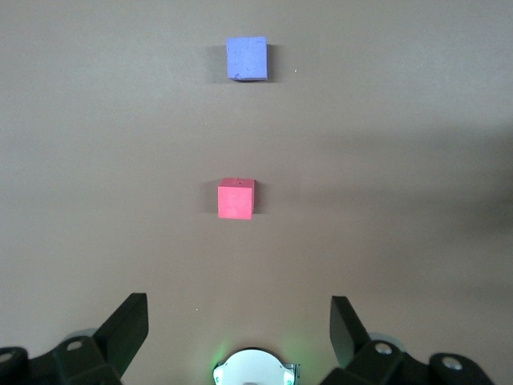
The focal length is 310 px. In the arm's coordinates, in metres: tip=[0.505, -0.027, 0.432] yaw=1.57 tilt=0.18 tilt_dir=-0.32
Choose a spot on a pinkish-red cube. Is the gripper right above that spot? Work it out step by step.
Pinkish-red cube: at (237, 199)
Where the gripper would land: (266, 169)
Gap right in the picture ≈ -0.049 m
Gap up in the picture ≈ -0.042 m
Picture right, in the arm's axes = (cos(yaw), sin(yaw)) = (cos(1.57), sin(1.57)) = (0.001, 1.000)
Picture up, in the arm's axes = (-sin(yaw), cos(yaw)) = (-1.000, 0.001)
Move = gap right × picture right + gap up × picture up = -0.049 × (0.001, 1.000) + (-0.042) × (-1.000, 0.001) = (0.042, -0.049) m
New position = tip + move = (0.505, -0.027) + (0.042, -0.049) = (0.547, -0.076) m
Distance to move = √(0.042² + (-0.049)²) = 0.065 m
Lined up (within 0.02 m)? 0.065 ≥ 0.02, so no
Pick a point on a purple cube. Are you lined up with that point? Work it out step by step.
Purple cube: at (246, 58)
Where the gripper would land: (266, 169)
Gap right in the picture ≈ -0.025 m
Gap up in the picture ≈ 0.185 m
Picture right, in the arm's axes = (cos(yaw), sin(yaw)) = (cos(1.57), sin(1.57)) = (0.001, 1.000)
Picture up, in the arm's axes = (-sin(yaw), cos(yaw)) = (-1.000, 0.001)
Move = gap right × picture right + gap up × picture up = -0.025 × (0.001, 1.000) + 0.185 × (-1.000, 0.001) = (-0.185, -0.025) m
New position = tip + move = (0.505, -0.027) + (-0.185, -0.025) = (0.320, -0.052) m
Distance to move = √((-0.185)² + (-0.025)²) = 0.187 m
Lined up (within 0.02 m)? 0.187 ≥ 0.02, so no
